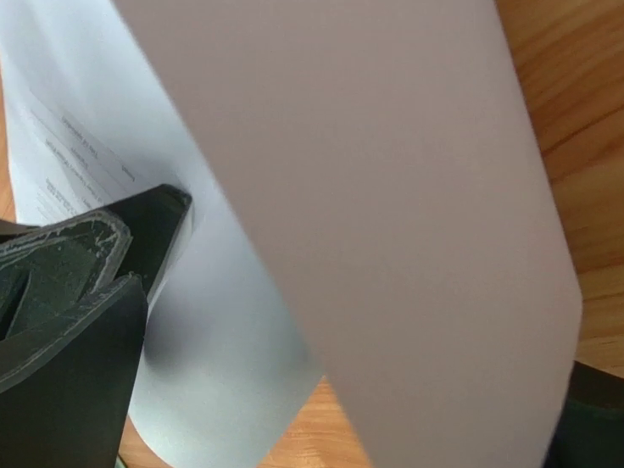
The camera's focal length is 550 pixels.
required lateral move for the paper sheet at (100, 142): left
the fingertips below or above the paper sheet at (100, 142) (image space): below
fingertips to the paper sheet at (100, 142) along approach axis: 0.098 m
